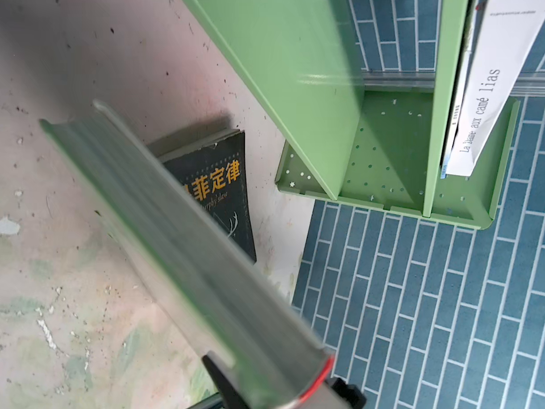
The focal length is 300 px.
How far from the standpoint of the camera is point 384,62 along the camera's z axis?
0.773 meters

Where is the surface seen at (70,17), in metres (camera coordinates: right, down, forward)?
(-0.153, -0.131, 0.271)

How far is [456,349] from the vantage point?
0.605 meters

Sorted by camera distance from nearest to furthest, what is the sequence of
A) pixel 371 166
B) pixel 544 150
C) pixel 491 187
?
pixel 491 187 < pixel 371 166 < pixel 544 150

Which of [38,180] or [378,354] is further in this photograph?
[378,354]

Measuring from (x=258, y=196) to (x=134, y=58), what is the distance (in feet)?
0.877

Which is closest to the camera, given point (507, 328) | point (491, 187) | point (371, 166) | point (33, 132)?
point (33, 132)

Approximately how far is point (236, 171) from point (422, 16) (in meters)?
0.485

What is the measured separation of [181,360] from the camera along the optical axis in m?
0.419

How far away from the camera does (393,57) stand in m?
0.745

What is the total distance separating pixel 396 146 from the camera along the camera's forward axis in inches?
19.58

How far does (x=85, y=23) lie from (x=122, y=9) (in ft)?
0.126

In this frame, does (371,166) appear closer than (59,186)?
No

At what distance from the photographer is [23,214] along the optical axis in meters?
0.251

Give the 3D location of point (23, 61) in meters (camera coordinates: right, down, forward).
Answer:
(-0.174, -0.091, 0.247)

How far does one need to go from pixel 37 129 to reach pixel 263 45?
184 millimetres

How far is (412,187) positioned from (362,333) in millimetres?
408

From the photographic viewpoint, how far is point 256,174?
1.704 feet

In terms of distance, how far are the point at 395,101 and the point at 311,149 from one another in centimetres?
22.7

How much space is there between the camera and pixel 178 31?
0.357 m

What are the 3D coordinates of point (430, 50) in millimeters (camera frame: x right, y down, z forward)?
(354, -312, 690)

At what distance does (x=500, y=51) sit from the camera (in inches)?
6.21

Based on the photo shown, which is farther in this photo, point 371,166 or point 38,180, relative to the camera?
point 371,166
